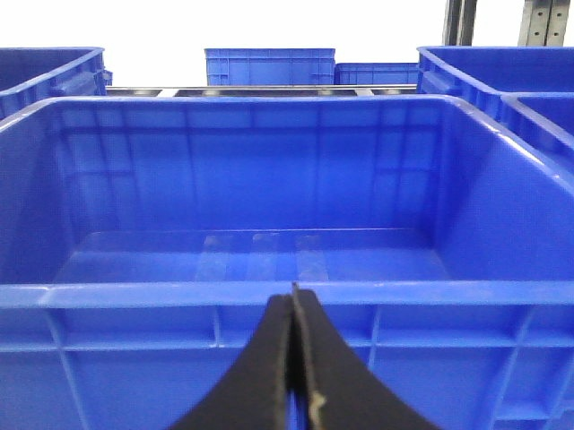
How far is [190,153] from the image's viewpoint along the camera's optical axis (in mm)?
478

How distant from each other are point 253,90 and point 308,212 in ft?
2.293

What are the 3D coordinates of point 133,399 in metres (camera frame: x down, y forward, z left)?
(0.095, 0.217, 0.074)

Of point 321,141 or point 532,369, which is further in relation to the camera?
point 321,141

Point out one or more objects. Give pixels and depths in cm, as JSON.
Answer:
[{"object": "box", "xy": [252, 296], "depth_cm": 18.3}]

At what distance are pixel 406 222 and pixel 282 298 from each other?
17.52 inches

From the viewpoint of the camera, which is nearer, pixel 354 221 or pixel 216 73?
pixel 354 221

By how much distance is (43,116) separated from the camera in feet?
1.424

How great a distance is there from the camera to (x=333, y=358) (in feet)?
0.265

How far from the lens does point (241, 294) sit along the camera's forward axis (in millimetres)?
184

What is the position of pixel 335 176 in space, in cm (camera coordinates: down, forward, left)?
(-3.2, 49.5, -5.8)

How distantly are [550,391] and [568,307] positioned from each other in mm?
55

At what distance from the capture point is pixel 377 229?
20.88 inches

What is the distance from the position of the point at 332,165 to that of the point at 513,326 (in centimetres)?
31.4

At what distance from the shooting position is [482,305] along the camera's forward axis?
0.189m

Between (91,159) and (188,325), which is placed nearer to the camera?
(188,325)

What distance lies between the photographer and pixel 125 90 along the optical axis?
1.127m

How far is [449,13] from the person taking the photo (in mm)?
1643
